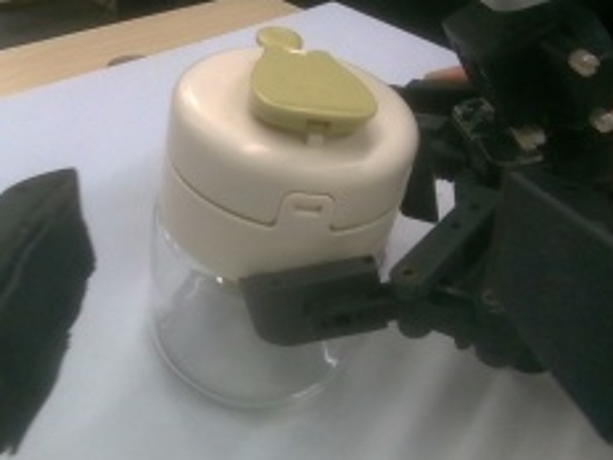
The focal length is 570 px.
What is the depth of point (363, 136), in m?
0.17
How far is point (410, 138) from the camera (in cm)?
17.2
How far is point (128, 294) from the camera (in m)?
0.25
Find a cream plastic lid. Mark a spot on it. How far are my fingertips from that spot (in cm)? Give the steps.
Where the fingertips would meet: pixel (284, 199), depth: about 11.2 cm
Cream plastic lid: pixel (291, 136), depth: about 15.9 cm
Forward = object depth - fingertip depth = 15.9 - 11.2 = 4.7 cm
Right of the fingertips: about 0.7 cm
Down from the fingertips: about -1.5 cm
Distance = sqrt(forward^2 + right^2 + down^2) = sqrt(4.7^2 + 0.7^2 + (-1.5)^2) = 5.0 cm
